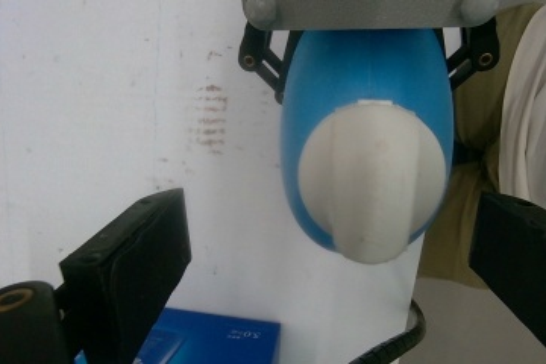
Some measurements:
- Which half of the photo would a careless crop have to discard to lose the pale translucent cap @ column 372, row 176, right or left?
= right
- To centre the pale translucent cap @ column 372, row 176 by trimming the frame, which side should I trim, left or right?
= left
